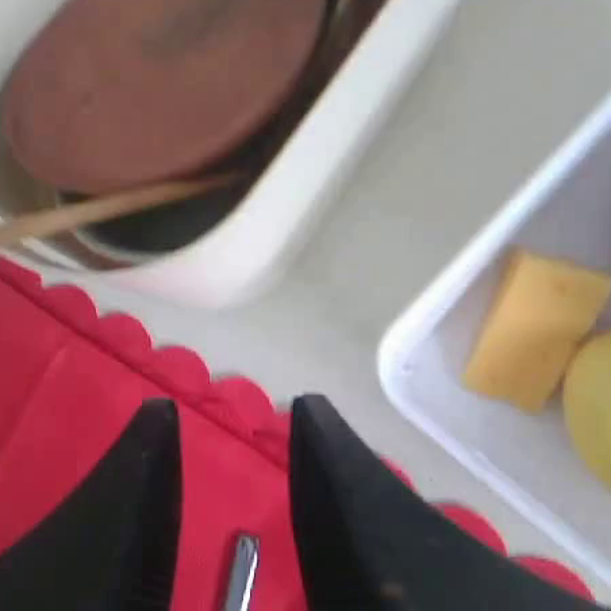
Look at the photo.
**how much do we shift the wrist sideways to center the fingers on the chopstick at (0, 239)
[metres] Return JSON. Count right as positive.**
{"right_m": -0.065}

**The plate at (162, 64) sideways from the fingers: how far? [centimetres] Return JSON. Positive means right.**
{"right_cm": -2.5}

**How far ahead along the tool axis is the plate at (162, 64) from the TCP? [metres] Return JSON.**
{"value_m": 0.186}

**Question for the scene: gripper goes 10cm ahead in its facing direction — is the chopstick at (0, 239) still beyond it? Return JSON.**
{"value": false}

